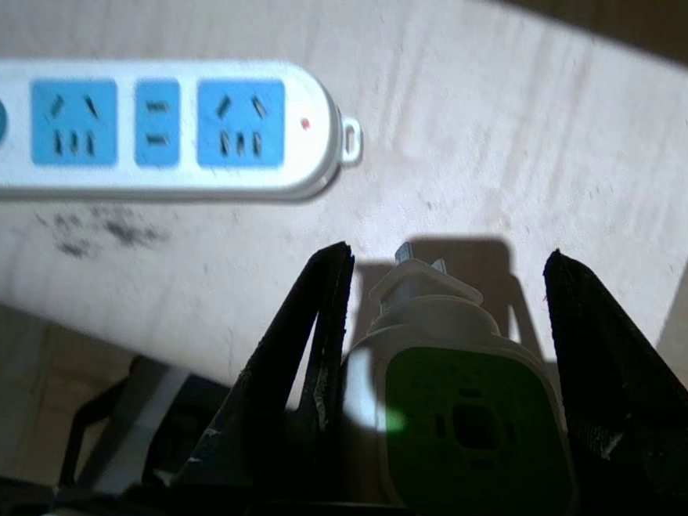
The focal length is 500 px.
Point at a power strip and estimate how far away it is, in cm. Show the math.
Position in the image: (25, 128)
Edges: (131, 196), (132, 60)
Size in pixels = sqrt((132 - 131)^2 + (196 - 60)^2) = 136 px
True size ≈ 5.2 cm
Depth = focal length * true size / size in pixels = 500 * 5.2 / 136 = 19.1 cm
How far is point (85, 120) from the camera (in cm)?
19.4
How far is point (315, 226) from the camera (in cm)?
22.2
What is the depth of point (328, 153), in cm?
19.9
